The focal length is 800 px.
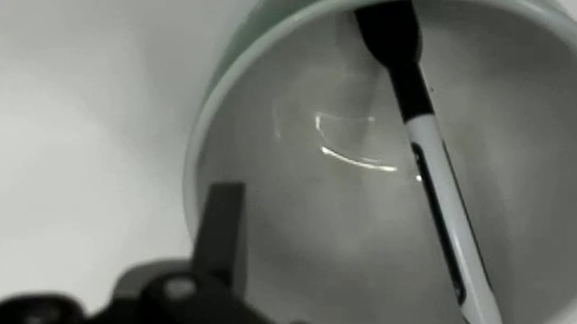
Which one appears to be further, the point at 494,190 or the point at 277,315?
the point at 494,190

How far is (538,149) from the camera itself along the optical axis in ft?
0.86

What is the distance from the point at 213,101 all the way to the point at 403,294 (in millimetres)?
99

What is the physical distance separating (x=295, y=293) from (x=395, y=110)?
7.3cm

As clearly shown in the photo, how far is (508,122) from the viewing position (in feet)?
0.89

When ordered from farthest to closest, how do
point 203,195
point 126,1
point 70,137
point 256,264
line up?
point 70,137, point 126,1, point 256,264, point 203,195

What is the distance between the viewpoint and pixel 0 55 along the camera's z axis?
287 mm

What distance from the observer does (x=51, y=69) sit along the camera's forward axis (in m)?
0.29

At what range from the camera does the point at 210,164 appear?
0.23m

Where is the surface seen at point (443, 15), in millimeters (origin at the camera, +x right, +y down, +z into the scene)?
(51, -49, 262)

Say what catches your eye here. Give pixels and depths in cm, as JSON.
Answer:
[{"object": "mug", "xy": [311, 223], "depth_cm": 27.1}]

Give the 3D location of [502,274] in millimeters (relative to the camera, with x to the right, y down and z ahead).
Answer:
(68, 36, 256)

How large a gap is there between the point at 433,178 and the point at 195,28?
10.1 centimetres

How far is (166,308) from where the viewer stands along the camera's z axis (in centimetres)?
11.3

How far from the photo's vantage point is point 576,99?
0.23m

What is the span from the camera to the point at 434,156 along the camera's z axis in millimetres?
241

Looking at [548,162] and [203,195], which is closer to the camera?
[203,195]

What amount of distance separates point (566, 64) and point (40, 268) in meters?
0.22
